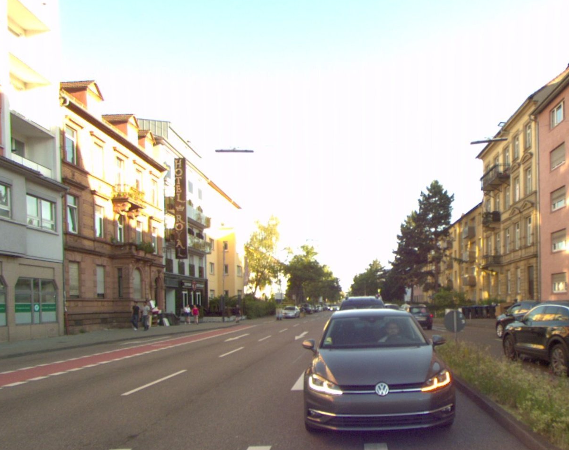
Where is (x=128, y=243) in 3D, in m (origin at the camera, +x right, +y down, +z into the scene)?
(-9.97, 1.47, 30.64)

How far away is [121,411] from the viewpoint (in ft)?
23.8

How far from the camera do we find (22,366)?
1473 cm

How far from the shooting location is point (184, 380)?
10.0m

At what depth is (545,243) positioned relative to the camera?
29.1 m

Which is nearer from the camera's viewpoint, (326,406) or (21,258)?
(326,406)

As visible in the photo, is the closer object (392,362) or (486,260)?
(392,362)

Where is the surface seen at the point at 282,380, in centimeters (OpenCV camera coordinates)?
(-2, 346, 932)

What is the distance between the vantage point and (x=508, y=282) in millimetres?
36437

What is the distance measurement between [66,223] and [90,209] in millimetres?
2616

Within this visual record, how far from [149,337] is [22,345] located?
641cm

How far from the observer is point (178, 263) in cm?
4145

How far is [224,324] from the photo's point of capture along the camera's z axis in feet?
119

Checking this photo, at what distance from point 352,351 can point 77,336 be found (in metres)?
23.0

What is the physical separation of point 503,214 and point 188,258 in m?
28.4

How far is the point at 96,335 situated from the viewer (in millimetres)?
26002

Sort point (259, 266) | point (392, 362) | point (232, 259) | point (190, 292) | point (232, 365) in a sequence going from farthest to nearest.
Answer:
1. point (259, 266)
2. point (232, 259)
3. point (190, 292)
4. point (232, 365)
5. point (392, 362)

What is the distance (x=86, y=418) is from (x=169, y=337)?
1942 cm

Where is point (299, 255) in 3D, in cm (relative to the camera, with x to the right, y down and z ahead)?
(233, 408, 5725)

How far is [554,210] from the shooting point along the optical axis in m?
28.4

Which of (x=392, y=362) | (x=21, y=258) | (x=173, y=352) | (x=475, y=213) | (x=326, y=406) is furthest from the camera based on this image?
(x=475, y=213)

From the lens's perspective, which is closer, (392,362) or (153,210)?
(392,362)

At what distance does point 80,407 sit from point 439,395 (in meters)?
6.46
